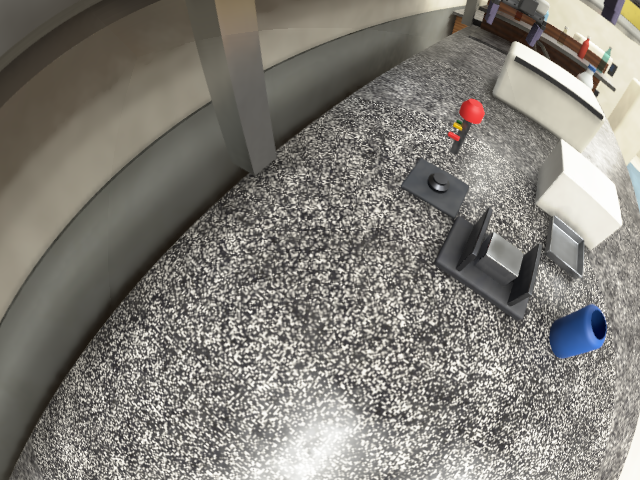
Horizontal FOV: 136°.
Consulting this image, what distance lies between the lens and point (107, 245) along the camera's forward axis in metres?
0.76

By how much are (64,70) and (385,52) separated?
1.96 metres

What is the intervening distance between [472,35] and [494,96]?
100.8 centimetres

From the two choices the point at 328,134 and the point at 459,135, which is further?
the point at 328,134

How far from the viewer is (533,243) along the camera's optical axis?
501 mm

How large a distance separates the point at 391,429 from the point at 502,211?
529 mm

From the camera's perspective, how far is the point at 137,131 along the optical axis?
671 mm

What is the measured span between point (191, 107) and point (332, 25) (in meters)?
0.86

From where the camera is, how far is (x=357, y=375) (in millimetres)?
386

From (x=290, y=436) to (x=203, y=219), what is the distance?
441 mm

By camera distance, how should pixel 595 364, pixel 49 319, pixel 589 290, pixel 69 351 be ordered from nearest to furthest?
1. pixel 595 364
2. pixel 589 290
3. pixel 49 319
4. pixel 69 351

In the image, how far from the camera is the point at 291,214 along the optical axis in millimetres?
533

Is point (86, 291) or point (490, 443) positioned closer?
point (490, 443)

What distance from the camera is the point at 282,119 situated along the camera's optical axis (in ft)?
4.05

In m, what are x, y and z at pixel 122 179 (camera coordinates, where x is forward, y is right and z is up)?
(0.699, -0.640, 0.196)

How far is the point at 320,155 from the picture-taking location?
2.021 feet

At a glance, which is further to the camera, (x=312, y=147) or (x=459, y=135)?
(x=312, y=147)

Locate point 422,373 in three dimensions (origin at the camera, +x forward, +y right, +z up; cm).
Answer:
(38.3, 16.7, -21.8)

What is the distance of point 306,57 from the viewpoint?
1.08m

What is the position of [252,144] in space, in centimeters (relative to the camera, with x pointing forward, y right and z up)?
(49.4, -13.2, 18.6)

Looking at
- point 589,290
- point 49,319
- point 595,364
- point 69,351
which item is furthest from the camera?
point 69,351

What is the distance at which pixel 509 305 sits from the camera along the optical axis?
16.03 inches

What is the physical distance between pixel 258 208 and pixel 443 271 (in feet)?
1.27
